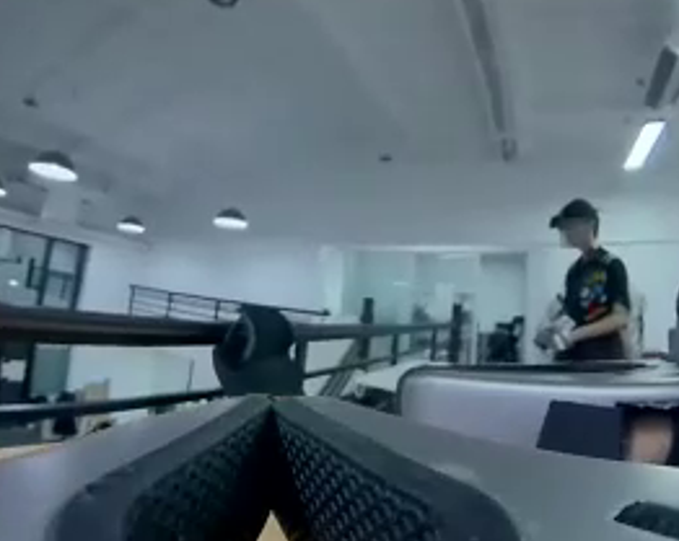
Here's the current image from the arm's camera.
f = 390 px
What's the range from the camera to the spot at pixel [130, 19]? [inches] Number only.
104.5
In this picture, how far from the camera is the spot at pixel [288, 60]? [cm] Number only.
340.9
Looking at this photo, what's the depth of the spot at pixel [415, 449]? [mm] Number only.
83
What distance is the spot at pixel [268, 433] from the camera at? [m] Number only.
0.105
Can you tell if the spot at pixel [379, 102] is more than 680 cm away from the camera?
nope
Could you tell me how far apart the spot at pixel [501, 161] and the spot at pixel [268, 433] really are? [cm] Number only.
612.2
